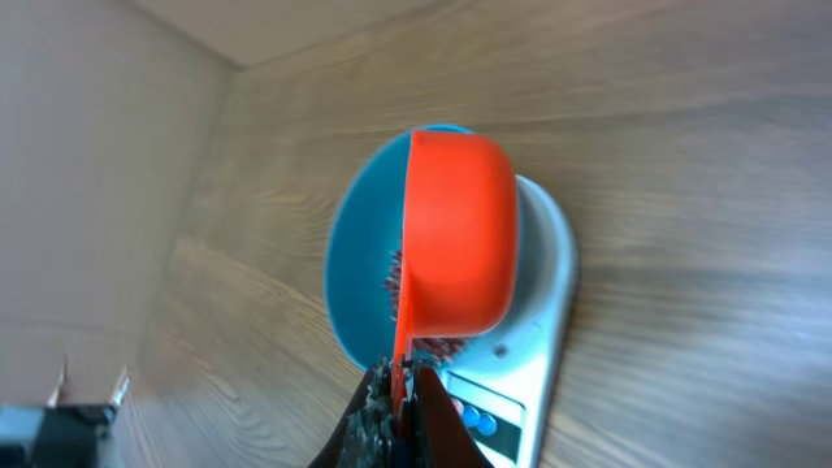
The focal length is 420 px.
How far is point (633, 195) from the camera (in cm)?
28.5
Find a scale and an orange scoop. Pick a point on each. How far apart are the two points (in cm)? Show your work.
Scale: at (498, 378), depth: about 29.2 cm
Orange scoop: at (460, 189), depth: about 10.5 cm
Offset in the image plane: about 12.2 cm
Depth offset = 29.2 - 10.5 = 18.7 cm
Distance = sqrt(offset in the image plane^2 + depth offset^2) = sqrt(12.2^2 + 18.7^2) = 22.3 cm
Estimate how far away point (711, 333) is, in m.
0.236
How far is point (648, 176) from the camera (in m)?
0.283
